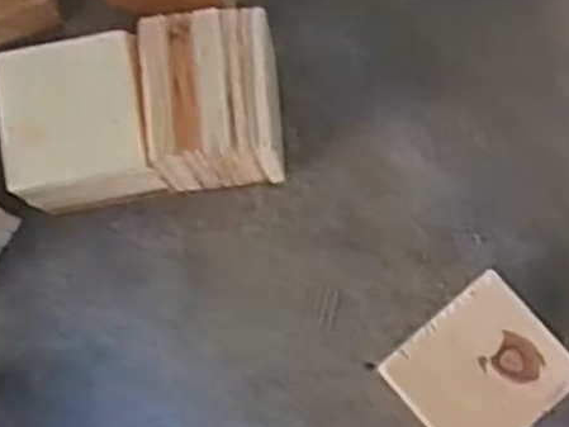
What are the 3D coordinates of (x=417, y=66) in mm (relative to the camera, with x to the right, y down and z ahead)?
(99, -108, 694)

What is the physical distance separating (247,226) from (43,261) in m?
0.15

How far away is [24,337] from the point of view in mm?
674

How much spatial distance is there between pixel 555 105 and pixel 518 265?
0.400 ft

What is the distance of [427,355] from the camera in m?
0.56

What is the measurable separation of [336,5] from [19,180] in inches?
10.45

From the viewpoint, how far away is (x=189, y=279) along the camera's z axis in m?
0.67

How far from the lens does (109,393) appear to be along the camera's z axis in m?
0.65

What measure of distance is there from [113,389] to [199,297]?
0.09 metres

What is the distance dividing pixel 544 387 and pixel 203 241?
26.1 centimetres

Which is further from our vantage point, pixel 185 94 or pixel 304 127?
pixel 304 127

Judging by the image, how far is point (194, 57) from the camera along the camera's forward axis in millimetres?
605

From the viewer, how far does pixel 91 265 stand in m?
0.68

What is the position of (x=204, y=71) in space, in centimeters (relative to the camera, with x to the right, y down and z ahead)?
(-5.0, -8.9, 60.2)

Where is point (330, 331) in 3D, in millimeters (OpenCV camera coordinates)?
(33, 84, 654)

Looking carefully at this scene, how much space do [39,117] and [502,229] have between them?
0.33 meters

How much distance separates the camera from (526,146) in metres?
0.67

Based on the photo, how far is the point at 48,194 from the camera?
628 millimetres

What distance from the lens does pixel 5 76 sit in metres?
0.62
